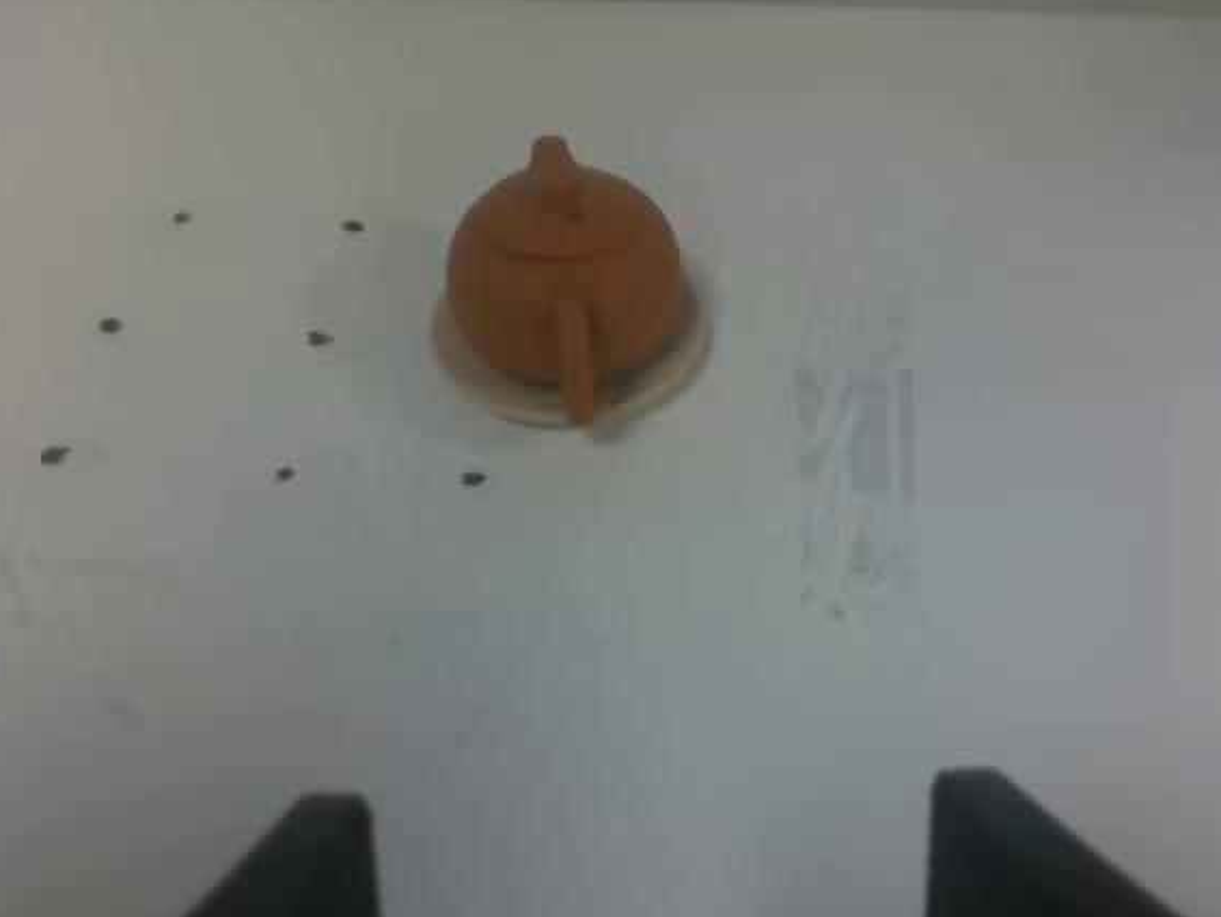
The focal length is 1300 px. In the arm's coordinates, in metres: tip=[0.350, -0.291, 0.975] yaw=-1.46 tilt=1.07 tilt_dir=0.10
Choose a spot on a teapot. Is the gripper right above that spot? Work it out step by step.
Teapot: pixel (561, 262)
Going straight down, the gripper lands: below the image
Offset right in the image ≈ -0.009 m
Offset up in the image ≈ 0.301 m
Image right, in the arm's axes = (cos(yaw), sin(yaw)) = (cos(-1.46), sin(-1.46)) = (0.111, -0.994)
Image up, in the arm's axes = (-sin(yaw), cos(yaw)) = (0.994, 0.111)
Move = offset right · image right + offset up · image up = -0.009 · (0.111, -0.994) + 0.301 · (0.994, 0.111) = (0.298, 0.042) m
New position = tip + move = (0.350, -0.291) + (0.298, 0.042) = (0.648, -0.249) m
Distance to move = √(0.298² + 0.042²) = 0.301 m
Lined up (within 0.02 m)? 0.301 ≥ 0.02, so no
